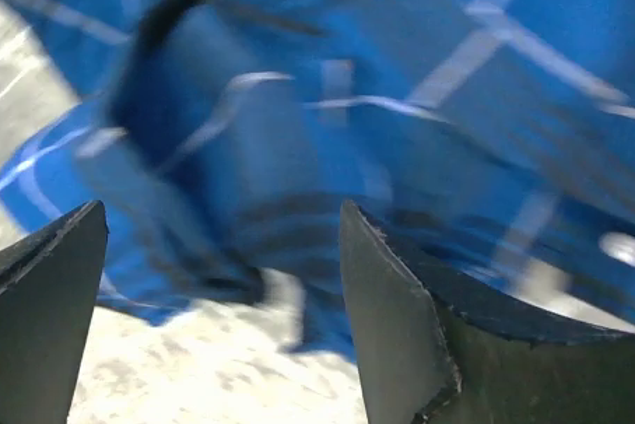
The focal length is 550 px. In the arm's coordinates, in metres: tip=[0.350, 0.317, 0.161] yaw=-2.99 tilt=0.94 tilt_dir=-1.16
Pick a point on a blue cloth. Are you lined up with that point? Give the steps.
Blue cloth: pixel (428, 34)
Where the gripper would land if lowered straight down: (324, 187)
Offset right in the picture ~ 0.053 m
Offset up in the picture ~ 0.061 m
Picture right, in the arm's axes = (cos(yaw), sin(yaw)) = (cos(-2.99), sin(-2.99)) = (-0.989, -0.151)
Picture up, in the arm's axes = (-sin(yaw), cos(yaw)) = (0.151, -0.989)
Move = offset right * picture right + offset up * picture up = 0.053 * (-0.989, -0.151) + 0.061 * (0.151, -0.989) = (-0.043, -0.068) m
Goal = tip + move = (0.350, 0.317) + (-0.043, -0.068) = (0.307, 0.249) m
Distance to move = sqrt((-0.043)**2 + (-0.068)**2) = 0.080 m
Lined up (within 0.02 m)? 0.080 >= 0.02, so no
